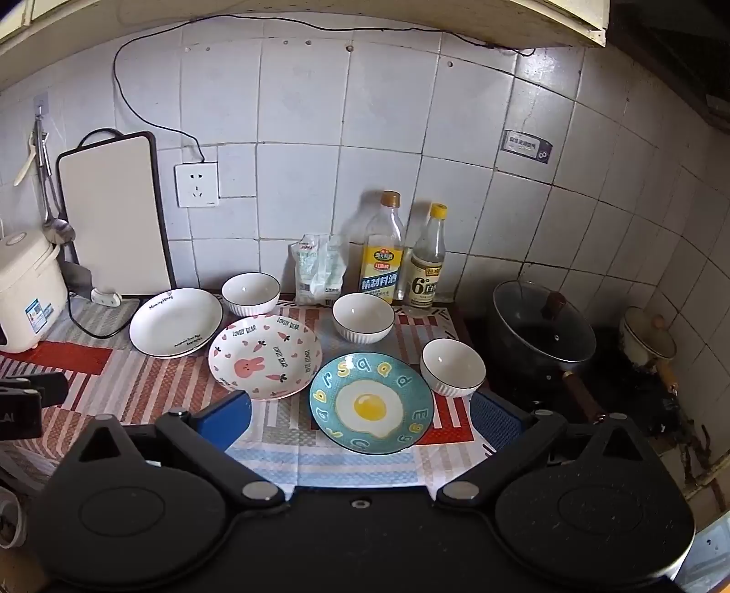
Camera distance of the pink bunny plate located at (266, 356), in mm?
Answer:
594 mm
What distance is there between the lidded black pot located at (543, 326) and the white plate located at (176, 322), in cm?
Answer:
75.0 cm
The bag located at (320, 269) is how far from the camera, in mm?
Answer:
684 mm
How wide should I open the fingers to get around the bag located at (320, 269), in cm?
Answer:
10.6 cm
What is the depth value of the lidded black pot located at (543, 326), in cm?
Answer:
61.5 cm
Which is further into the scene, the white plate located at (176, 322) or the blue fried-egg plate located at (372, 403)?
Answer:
the white plate
